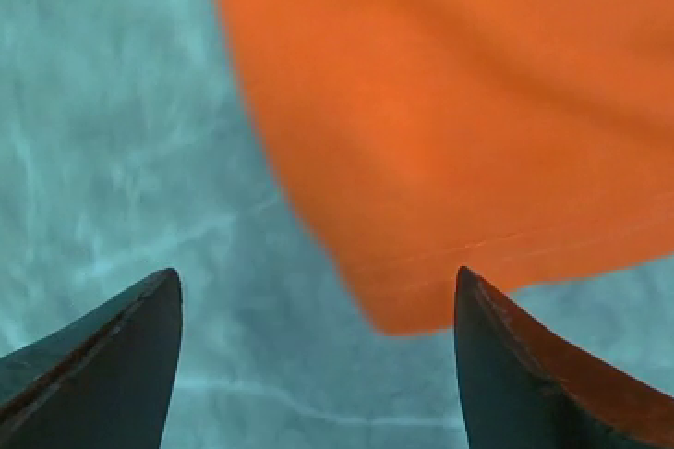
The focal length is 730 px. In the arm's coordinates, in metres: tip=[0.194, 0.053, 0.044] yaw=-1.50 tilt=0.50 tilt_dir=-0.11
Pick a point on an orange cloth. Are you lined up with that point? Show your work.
Orange cloth: at (569, 17)
Going straight down, the gripper lands at: (305, 218)
Offset right in the picture ≈ 0.062 m
Offset up in the picture ≈ 0.049 m
Picture right, in the arm's axes = (cos(yaw), sin(yaw)) = (cos(-1.50), sin(-1.50)) = (0.071, -0.997)
Picture up, in the arm's axes = (-sin(yaw), cos(yaw)) = (0.997, 0.071)
Move = offset right × picture right + offset up × picture up = 0.062 × (0.071, -0.997) + 0.049 × (0.997, 0.071) = (0.053, -0.058) m
Target = tip + move = (0.194, 0.053) + (0.053, -0.058) = (0.247, -0.005) m
Distance to move = √(0.053² + (-0.058)²) = 0.079 m
Lined up (within 0.02 m)? 0.079 ≥ 0.02, so no
